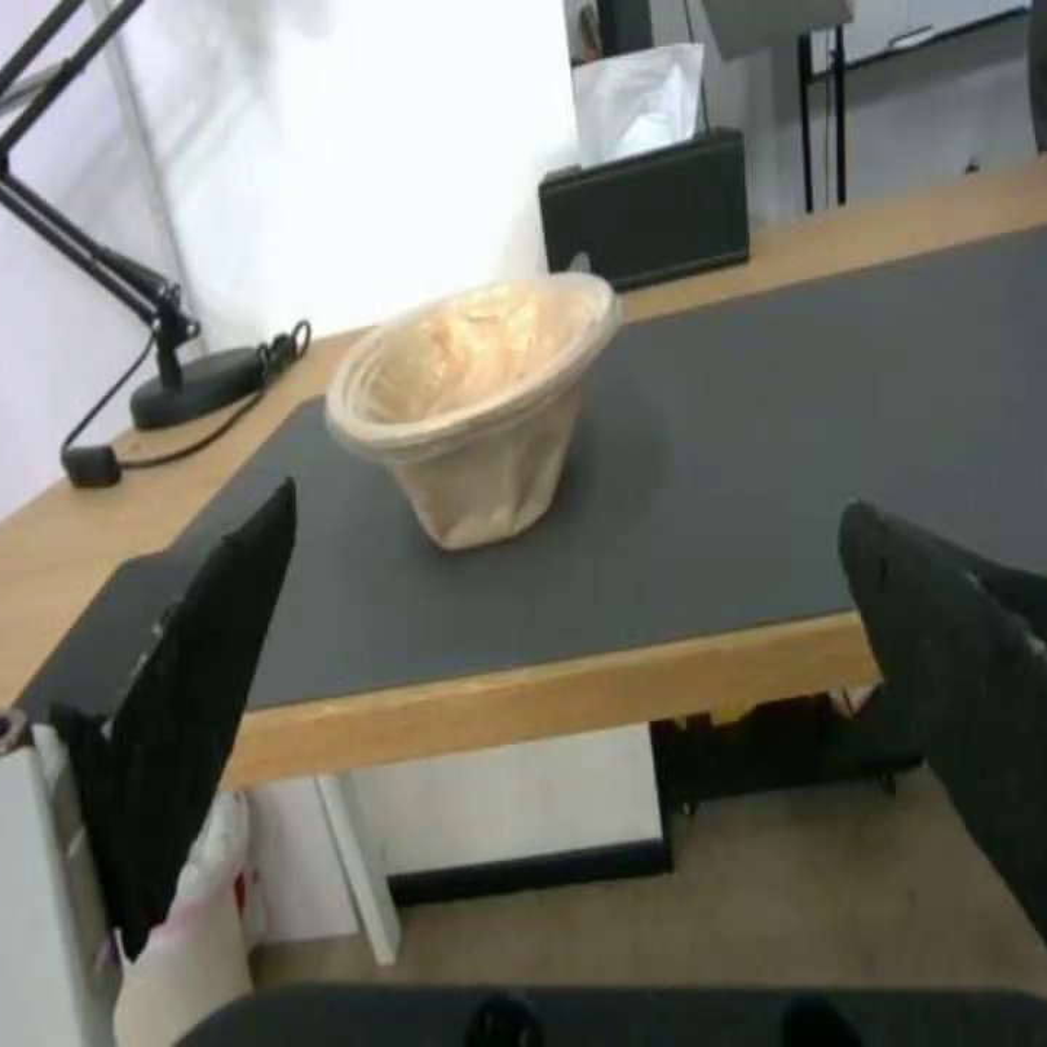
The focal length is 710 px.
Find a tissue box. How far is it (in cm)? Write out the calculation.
Pixel: (659, 215)
Edge pixels: (545, 241), (744, 192)
Span in the image = sqrt((744 - 545)^2 + (241 - 192)^2) = 205 px
Real span ≈ 19.0 cm
Distance = focal length * real span / span in the image = 710 * 19.0 / 205 = 65.8 cm
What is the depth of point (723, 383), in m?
0.453
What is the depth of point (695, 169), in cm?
66.0
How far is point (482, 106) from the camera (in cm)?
80.9
